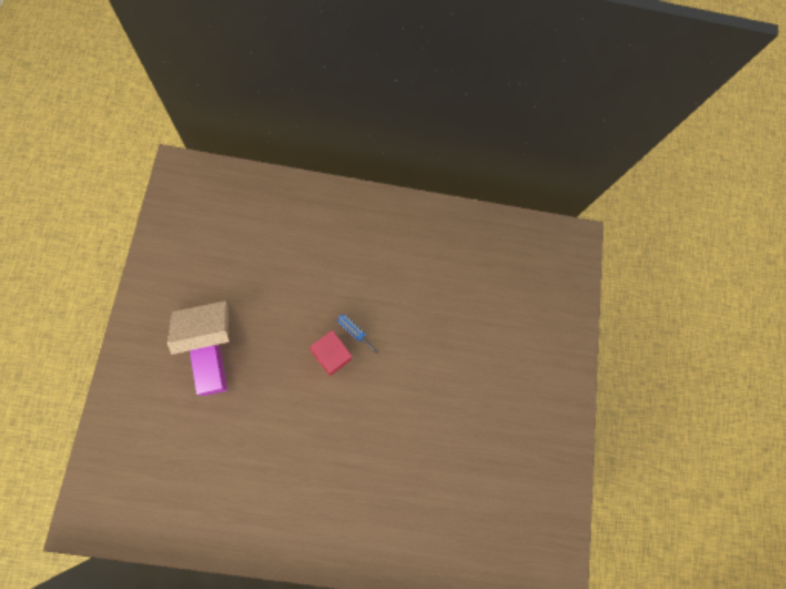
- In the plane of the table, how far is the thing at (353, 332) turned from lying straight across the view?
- about 43 degrees
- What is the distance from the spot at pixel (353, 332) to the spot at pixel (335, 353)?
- about 0.078 m
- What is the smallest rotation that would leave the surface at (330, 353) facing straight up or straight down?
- about 0 degrees
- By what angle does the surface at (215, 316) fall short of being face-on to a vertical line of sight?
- about 42 degrees
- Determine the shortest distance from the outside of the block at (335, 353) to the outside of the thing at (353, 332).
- about 0.027 m
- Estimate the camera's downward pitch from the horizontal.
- about 74 degrees
